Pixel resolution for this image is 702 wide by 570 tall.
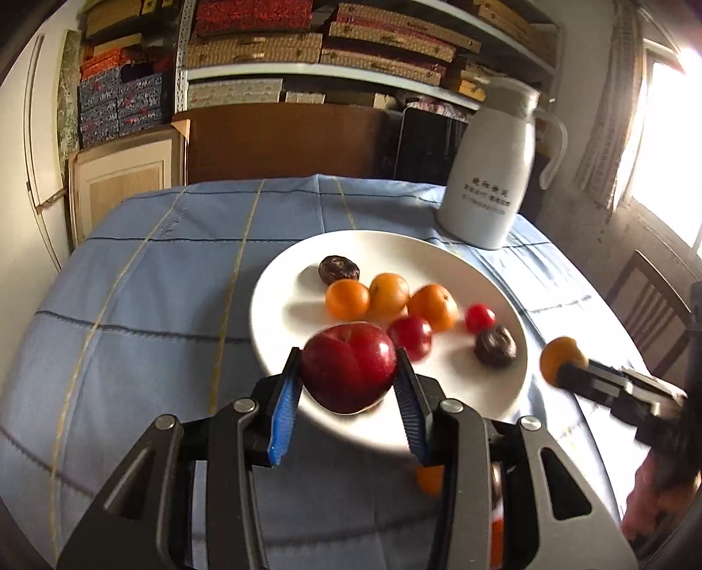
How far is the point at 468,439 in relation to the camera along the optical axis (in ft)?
0.200

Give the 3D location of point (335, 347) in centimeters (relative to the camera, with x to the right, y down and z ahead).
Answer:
(-0.5, 2.2, 10.2)

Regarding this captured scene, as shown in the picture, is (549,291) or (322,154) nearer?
(549,291)

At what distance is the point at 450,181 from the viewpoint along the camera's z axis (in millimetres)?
417

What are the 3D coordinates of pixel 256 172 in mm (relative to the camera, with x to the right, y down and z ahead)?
(-371, -476, 994)

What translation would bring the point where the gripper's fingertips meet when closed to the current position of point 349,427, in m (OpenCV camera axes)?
(0.002, 0.047, 0.015)

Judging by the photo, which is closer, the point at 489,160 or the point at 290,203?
the point at 489,160

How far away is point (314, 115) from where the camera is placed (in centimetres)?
91.4

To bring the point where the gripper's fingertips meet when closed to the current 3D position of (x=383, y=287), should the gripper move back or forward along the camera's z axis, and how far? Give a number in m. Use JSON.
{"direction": "forward", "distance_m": 0.102}

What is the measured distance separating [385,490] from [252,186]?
0.516 m

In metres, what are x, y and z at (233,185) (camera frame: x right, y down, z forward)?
(-0.225, -0.205, 0.473)

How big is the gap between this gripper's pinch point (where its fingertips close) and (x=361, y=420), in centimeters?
6.2

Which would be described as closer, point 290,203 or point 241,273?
point 241,273

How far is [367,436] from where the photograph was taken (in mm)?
138

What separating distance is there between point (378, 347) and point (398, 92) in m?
1.285

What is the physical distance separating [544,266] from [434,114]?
33.39 inches

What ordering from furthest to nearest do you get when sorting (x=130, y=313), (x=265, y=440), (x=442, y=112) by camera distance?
(x=442, y=112) > (x=130, y=313) > (x=265, y=440)

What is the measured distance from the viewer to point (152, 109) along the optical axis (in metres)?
0.731

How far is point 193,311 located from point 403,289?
20.1cm

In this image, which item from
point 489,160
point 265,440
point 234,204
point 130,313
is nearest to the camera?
point 265,440

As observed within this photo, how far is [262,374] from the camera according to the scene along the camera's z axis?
0.198 metres

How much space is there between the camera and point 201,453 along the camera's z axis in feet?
0.207

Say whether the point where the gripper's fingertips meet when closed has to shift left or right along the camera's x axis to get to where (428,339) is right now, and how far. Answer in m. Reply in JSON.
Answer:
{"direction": "right", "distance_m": 0.063}

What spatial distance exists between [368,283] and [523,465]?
0.826 feet

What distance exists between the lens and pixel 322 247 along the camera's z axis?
11.45 inches

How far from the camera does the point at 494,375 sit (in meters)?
0.207

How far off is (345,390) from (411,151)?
3.712ft
